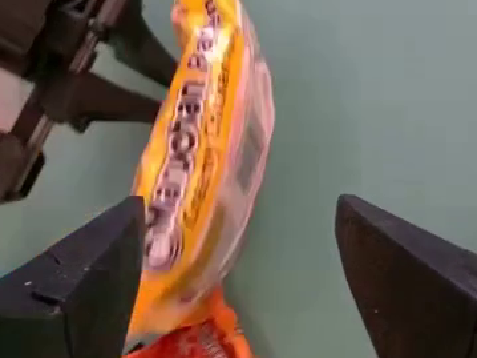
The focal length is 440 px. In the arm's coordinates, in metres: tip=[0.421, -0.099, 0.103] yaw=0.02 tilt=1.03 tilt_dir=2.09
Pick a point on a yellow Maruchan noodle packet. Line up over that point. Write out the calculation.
Yellow Maruchan noodle packet: at (199, 175)
Spot straight below the gripper: (387, 285)
Gap right in the picture ≈ -0.030 m
Gap up in the picture ≈ 0.028 m
Picture right, in the arm's axes = (cos(yaw), sin(yaw)) = (cos(0.02), sin(0.02)) = (1.000, 0.020)
Picture up, in the arm's axes = (-sin(yaw), cos(yaw)) = (-0.020, 1.000)
Move = gap right * picture right + gap up * picture up = -0.030 * (1.000, 0.020) + 0.028 * (-0.020, 1.000) = (-0.031, 0.027) m
Goal = tip + move = (0.421, -0.099) + (-0.031, 0.027) = (0.390, -0.072) m
Distance to move = sqrt((-0.031)^2 + 0.027^2) = 0.041 m
Lined up before moving (within 0.02 m)? 0.041 >= 0.02, so no
